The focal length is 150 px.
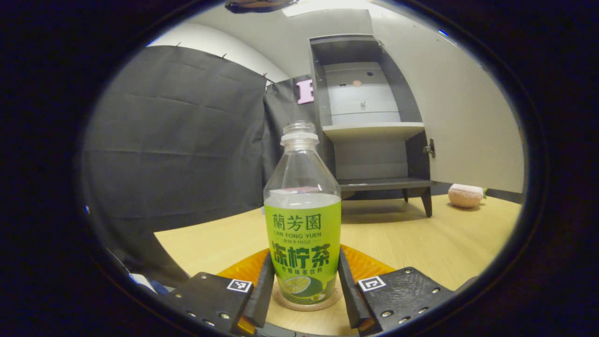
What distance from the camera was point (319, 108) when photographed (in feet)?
1.561

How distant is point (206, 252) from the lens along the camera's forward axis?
241 mm

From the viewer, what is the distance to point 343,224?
0.452 m

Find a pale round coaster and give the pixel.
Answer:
(281,302)

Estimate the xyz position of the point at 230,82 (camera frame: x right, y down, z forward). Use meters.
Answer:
(-0.609, -0.887, 1.009)

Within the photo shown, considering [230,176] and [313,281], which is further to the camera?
[230,176]

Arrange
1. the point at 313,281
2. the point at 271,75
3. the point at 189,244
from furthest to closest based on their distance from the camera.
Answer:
1. the point at 271,75
2. the point at 189,244
3. the point at 313,281

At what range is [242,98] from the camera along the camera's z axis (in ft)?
3.676

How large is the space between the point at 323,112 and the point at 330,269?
21.87 inches

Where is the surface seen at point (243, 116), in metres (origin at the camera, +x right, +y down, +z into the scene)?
(-0.476, -0.511, 1.126)

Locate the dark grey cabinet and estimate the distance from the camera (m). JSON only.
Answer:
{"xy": [369, 117], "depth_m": 0.684}

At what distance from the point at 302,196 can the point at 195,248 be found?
13.72 inches

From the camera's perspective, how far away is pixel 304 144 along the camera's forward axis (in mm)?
119

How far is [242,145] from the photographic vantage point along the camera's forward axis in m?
1.106

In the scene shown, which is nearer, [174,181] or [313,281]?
[313,281]

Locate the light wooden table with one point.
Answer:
(421, 238)

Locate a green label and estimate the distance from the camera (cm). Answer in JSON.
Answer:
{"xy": [303, 220], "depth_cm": 9.4}

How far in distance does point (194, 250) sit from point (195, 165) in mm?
717

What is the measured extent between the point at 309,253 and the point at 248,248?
11.02 inches

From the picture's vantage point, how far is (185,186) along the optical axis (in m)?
0.704

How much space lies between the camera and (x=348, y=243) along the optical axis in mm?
313
